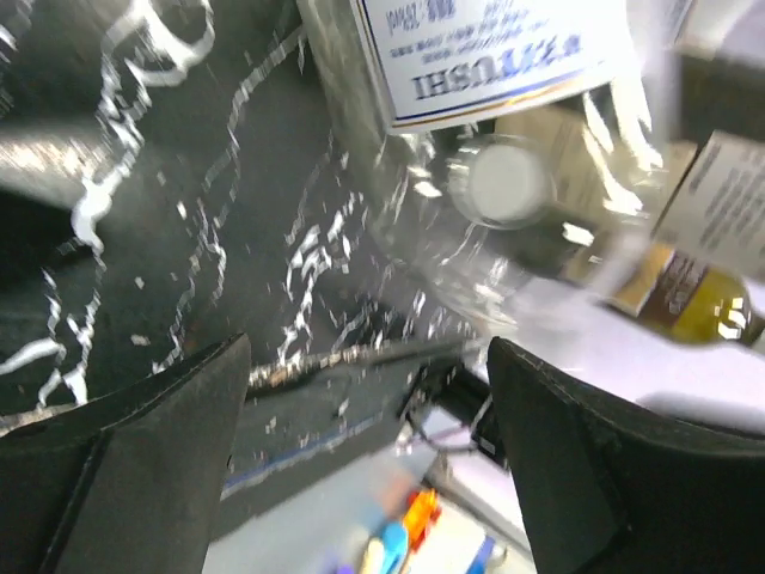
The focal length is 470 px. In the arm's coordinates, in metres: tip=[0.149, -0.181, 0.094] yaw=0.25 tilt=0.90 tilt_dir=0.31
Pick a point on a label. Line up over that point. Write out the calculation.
Label: at (713, 220)
Spot straight below the gripper: (208, 242)
Error right in the image ≈ 0.116 m
Error up in the image ≈ 0.015 m
Image right, in the arm's axes = (cos(yaw), sin(yaw)) = (cos(0.25), sin(0.25)) = (0.969, 0.247)
Image up, in the arm's axes = (-sin(yaw), cos(yaw)) = (-0.247, 0.969)
Move = error right × image right + error up × image up = 0.116 × (0.969, 0.247) + 0.015 × (-0.247, 0.969) = (0.109, 0.043) m
Target = tip + move = (0.149, -0.181) + (0.109, 0.043) = (0.258, -0.138) m
Distance to move = √(0.109² + 0.043²) = 0.117 m
Lined up to begin with (within 0.02 m)? 0.117 ≥ 0.02, so no
